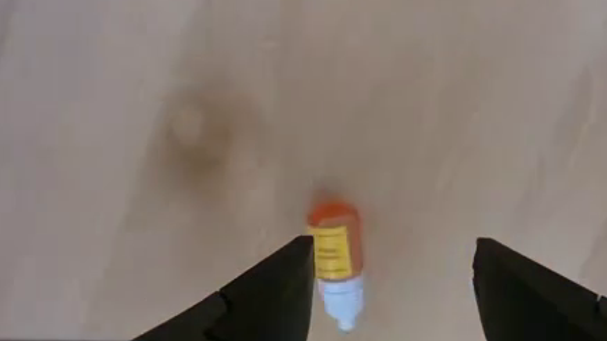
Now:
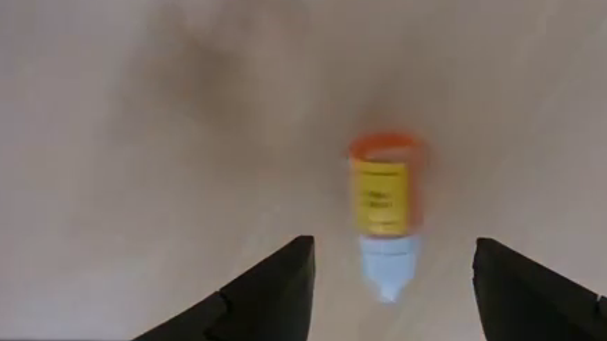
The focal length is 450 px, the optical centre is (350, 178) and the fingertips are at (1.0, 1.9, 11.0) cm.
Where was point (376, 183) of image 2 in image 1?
[326, 242]
